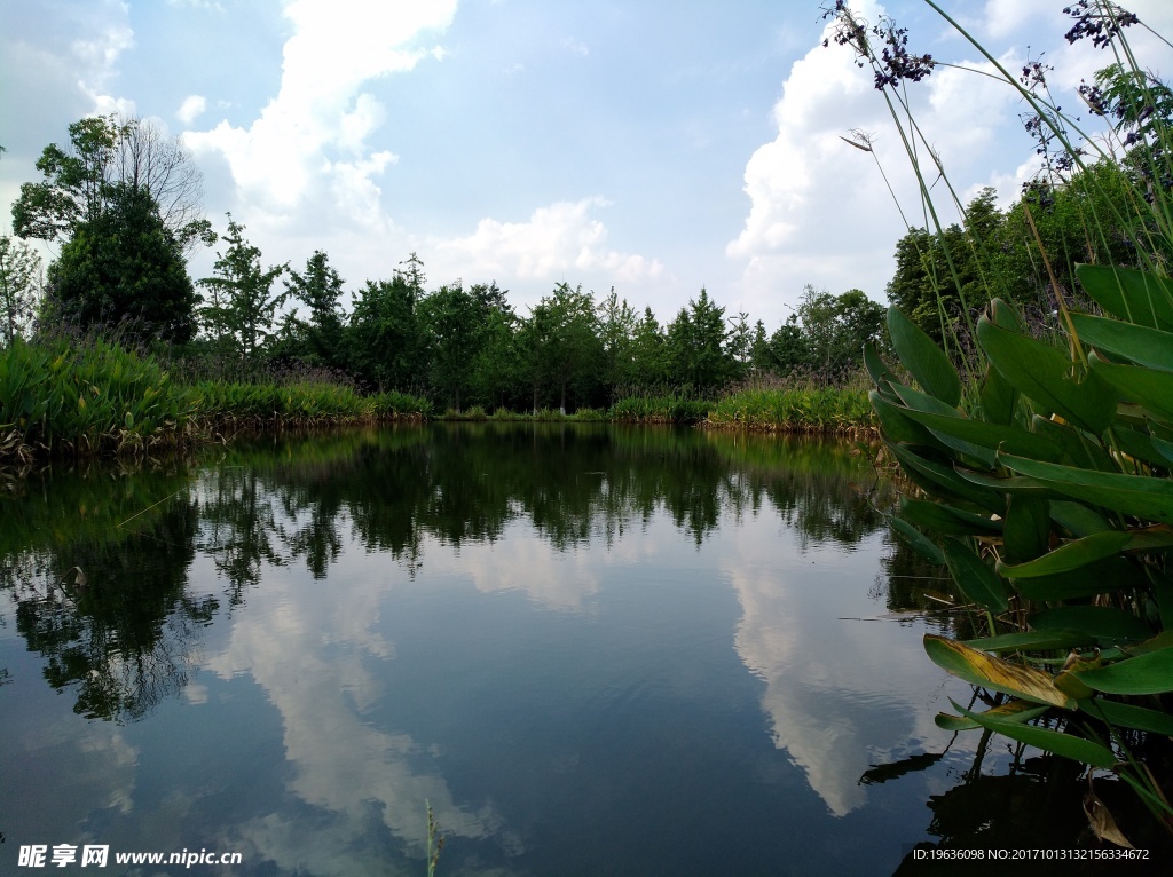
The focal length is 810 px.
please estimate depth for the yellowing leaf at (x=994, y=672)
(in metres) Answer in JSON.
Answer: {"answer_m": 1.51}
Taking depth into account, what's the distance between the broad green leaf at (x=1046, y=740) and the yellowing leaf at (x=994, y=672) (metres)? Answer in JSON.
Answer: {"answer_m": 0.21}
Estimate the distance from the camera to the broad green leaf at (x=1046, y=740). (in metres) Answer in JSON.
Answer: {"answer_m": 1.31}
